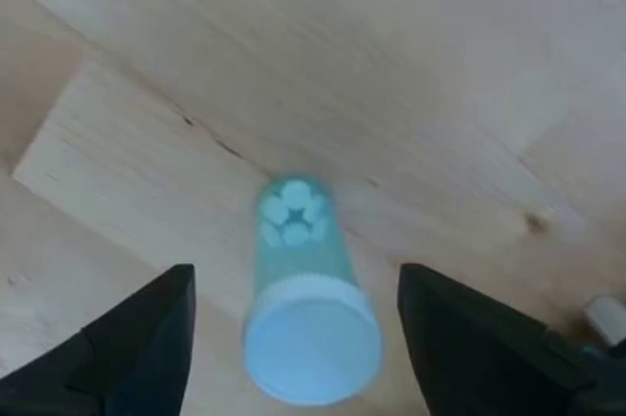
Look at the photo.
the green bottle distance from viewpoint ... 3.8 inches
